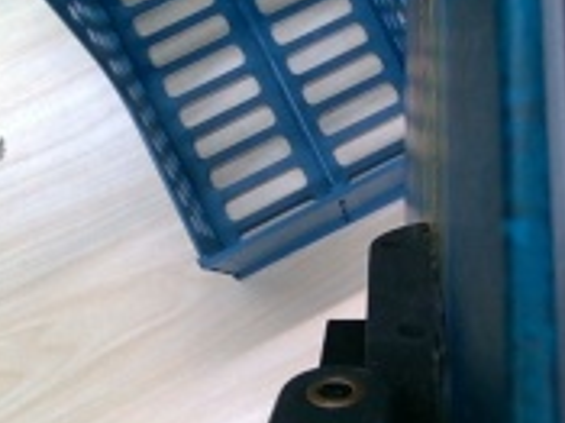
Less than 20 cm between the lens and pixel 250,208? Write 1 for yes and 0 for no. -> 0
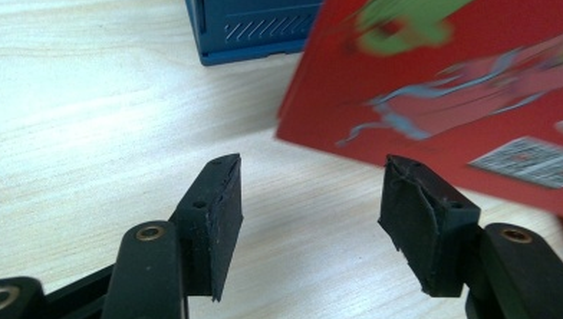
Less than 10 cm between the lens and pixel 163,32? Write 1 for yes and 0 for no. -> 0
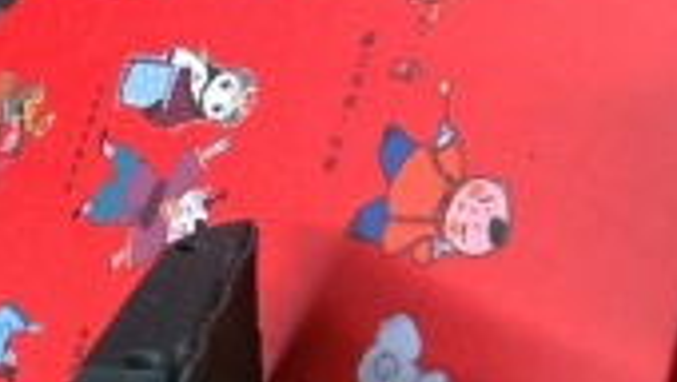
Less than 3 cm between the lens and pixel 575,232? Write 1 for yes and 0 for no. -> 0
